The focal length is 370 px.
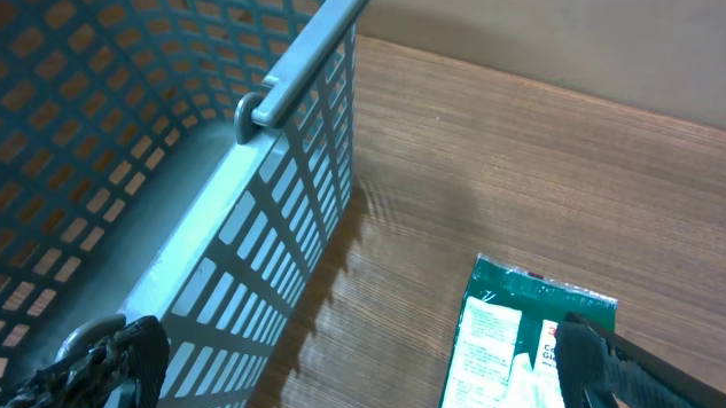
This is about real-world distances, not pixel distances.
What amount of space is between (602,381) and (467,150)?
0.40 meters

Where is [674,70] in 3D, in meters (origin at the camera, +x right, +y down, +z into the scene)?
(0.352, -0.151, 0.416)

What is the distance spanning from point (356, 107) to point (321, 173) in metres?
0.26

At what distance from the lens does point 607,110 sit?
468 mm

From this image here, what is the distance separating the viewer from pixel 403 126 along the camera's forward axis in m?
0.48

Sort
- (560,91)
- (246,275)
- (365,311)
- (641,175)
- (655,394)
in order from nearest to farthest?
(655,394)
(246,275)
(365,311)
(641,175)
(560,91)

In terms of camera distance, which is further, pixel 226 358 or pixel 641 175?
pixel 641 175

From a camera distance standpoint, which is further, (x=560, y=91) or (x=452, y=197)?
(x=560, y=91)

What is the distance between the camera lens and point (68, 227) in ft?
1.19

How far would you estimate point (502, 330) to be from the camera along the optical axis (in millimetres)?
347

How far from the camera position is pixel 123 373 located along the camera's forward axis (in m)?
0.07

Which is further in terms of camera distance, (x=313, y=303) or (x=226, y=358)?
(x=313, y=303)

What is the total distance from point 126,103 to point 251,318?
0.28 metres

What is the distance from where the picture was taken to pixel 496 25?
47.0 centimetres

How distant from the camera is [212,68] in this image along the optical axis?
0.39 m

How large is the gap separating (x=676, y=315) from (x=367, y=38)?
511mm

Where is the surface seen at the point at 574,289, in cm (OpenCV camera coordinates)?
(21.1, 8.6, 37.0)

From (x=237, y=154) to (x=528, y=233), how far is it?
34.7 centimetres

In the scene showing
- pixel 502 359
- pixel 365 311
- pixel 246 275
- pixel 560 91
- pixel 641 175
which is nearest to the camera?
pixel 246 275

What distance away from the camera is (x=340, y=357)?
36.2 cm

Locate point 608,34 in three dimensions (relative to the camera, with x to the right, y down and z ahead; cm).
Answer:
(27.8, -19.1, 41.7)

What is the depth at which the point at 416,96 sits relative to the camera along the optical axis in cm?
50.5

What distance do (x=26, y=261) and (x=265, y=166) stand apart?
0.30m
